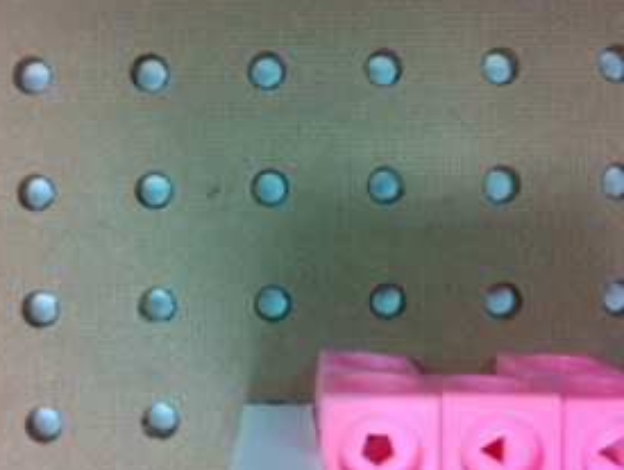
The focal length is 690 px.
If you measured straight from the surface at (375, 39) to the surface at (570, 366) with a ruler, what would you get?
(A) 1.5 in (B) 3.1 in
(B)
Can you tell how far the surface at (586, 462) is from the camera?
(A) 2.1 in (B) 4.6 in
(B)
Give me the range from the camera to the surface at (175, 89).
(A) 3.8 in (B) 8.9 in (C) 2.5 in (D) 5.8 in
(D)
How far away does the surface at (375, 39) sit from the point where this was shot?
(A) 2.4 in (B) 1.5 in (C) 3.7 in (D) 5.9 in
(D)
